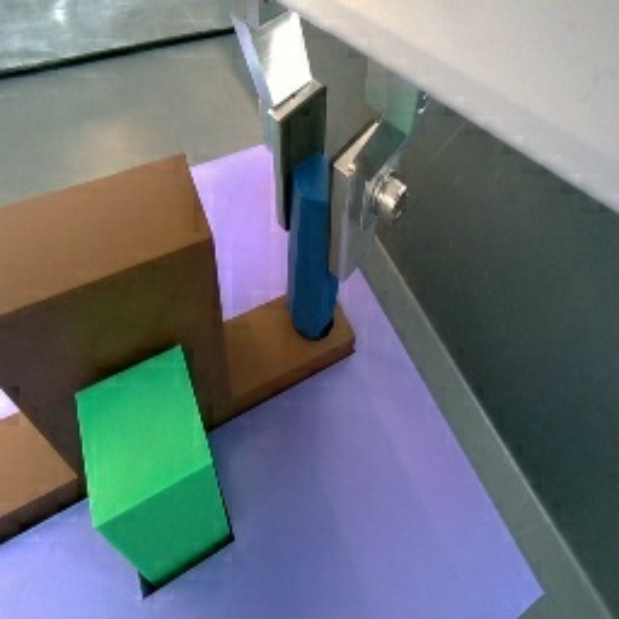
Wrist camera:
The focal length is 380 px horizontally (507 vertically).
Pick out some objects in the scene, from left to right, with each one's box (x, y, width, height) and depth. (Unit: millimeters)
brown block: [0, 413, 77, 129]; 134 mm
brown block: [0, 157, 230, 322]; 93 mm
green block: [77, 346, 155, 242]; 98 mm
brown block: [225, 297, 130, 119]; 168 mm

